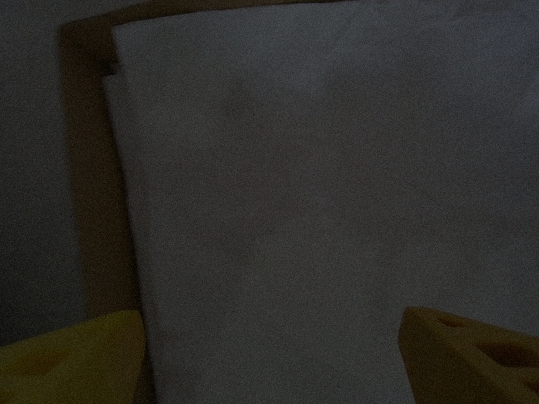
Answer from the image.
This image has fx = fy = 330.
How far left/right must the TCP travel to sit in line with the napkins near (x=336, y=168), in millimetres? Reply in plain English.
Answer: I'd say 30 millimetres right.
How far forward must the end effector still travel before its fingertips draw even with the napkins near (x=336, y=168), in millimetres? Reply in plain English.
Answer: It's 73 millimetres.
